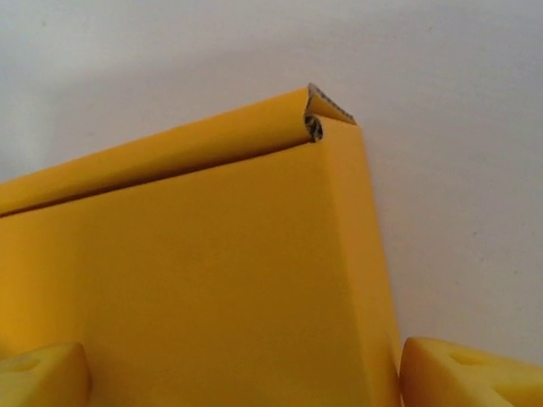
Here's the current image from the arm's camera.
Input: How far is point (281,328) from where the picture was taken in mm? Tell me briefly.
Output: Estimated at 76mm.
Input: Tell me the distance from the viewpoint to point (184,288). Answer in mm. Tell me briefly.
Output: 82mm.
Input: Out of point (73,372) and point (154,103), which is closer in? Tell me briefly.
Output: Point (73,372), I think.
